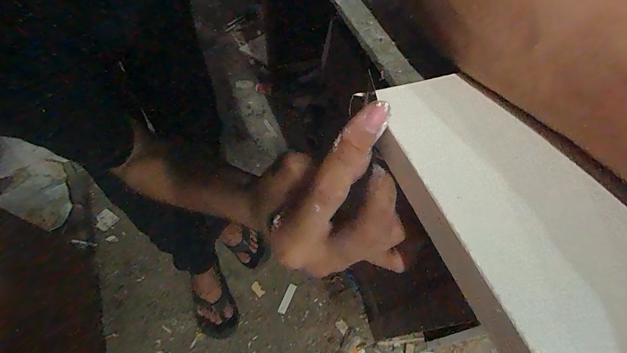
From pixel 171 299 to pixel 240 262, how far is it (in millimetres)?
212

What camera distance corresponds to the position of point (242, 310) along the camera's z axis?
793 mm

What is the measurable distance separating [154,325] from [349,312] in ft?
1.710

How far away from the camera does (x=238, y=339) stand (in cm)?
75.5

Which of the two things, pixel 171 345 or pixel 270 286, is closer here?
pixel 171 345

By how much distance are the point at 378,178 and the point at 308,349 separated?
783 mm

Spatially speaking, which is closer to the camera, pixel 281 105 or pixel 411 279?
pixel 281 105

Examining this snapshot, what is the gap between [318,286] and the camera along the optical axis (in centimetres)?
84.7

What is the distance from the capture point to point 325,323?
31.66 inches

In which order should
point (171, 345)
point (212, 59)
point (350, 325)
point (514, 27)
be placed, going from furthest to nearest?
point (350, 325) → point (171, 345) → point (212, 59) → point (514, 27)

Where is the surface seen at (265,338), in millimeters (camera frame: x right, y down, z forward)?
(-131, 441, 771)

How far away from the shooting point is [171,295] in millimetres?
811

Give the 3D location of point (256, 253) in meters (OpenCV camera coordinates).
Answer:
(-0.176, 0.238, 0.876)

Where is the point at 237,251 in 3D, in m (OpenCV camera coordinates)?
(-0.231, 0.227, 0.861)

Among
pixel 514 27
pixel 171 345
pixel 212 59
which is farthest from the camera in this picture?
pixel 171 345

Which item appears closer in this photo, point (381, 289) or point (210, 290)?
point (210, 290)

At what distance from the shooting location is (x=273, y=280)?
33.59 inches

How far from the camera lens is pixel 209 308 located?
2.495ft

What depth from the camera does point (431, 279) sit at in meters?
0.863

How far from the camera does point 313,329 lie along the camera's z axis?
2.610 feet

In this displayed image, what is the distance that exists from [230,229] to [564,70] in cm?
86.1

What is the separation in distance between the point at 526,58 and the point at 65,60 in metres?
0.285

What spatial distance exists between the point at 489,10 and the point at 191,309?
0.930m
